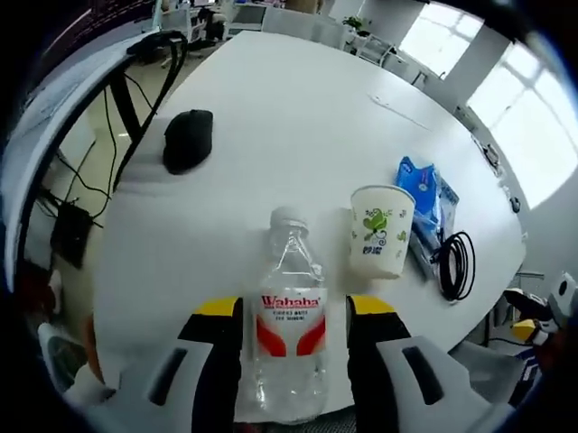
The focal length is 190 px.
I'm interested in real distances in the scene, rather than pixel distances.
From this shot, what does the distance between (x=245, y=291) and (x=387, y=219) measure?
140 mm

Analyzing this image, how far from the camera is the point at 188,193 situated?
17.8cm

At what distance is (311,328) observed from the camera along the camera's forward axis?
0.341 ft

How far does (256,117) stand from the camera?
0.834 feet

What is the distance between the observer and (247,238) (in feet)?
0.58

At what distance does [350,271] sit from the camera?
188 millimetres

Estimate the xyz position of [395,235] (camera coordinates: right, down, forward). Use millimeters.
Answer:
(87, 18, 149)

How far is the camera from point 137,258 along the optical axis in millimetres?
135

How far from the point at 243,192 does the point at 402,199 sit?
16.0cm

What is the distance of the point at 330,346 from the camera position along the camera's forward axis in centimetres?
14.8

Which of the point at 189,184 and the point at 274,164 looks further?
the point at 274,164

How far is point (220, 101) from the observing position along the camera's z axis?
25.5cm

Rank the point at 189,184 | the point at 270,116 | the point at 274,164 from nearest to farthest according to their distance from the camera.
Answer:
the point at 189,184 → the point at 274,164 → the point at 270,116

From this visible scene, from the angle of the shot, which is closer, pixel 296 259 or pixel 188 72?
pixel 296 259

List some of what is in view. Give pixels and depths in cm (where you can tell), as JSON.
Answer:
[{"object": "clear water bottle", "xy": [291, 325]}, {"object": "black mouse", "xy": [189, 139], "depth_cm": 17.8}, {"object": "white table", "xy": [298, 108], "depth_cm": 29.1}, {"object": "paper cup", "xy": [381, 230], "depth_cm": 15.2}, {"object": "blue packet", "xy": [424, 191], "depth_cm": 24.1}, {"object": "coiled black cable", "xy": [457, 265]}]

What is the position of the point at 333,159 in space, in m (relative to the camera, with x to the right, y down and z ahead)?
(0.054, -0.077, 0.254)

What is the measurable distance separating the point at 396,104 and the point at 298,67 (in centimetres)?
32.3

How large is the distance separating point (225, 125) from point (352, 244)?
22.2cm
